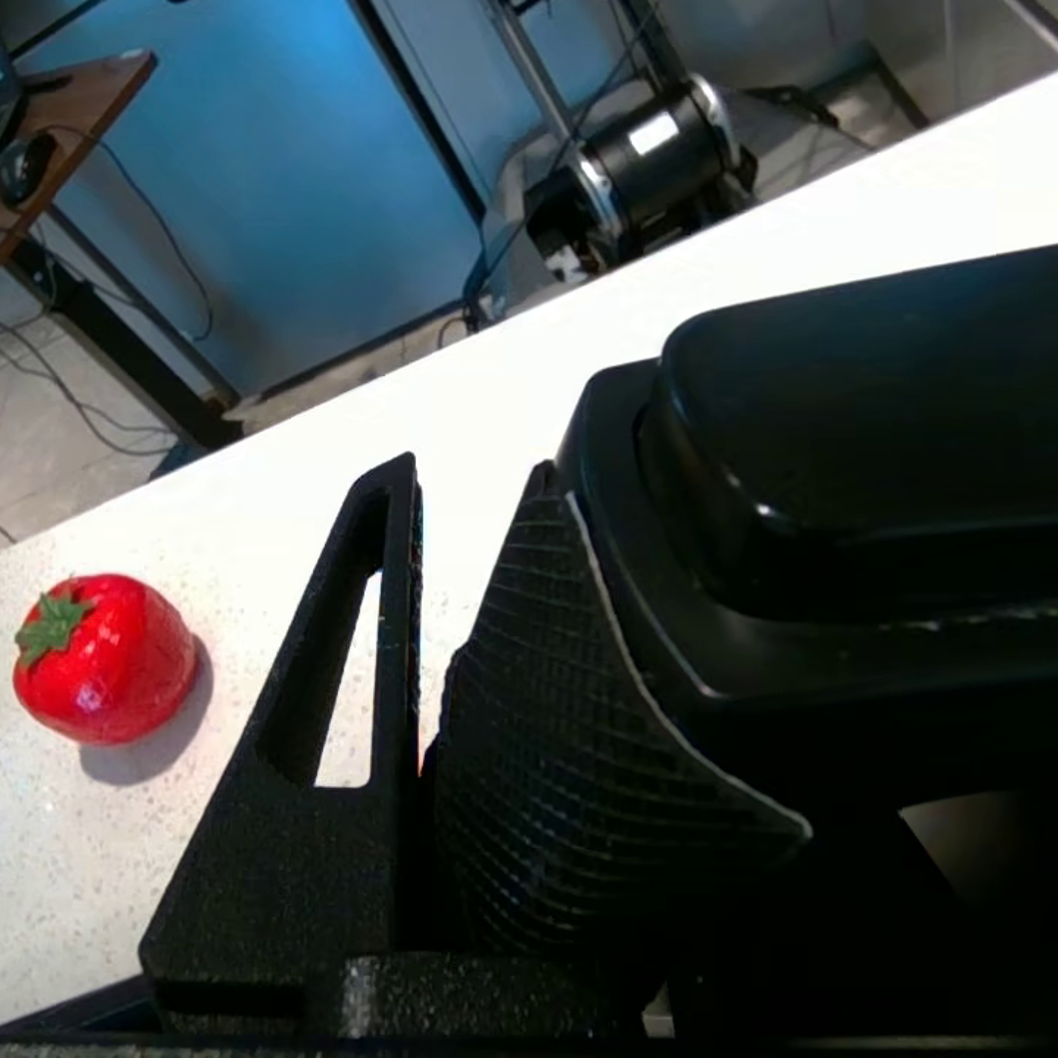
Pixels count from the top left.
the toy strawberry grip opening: 3 in
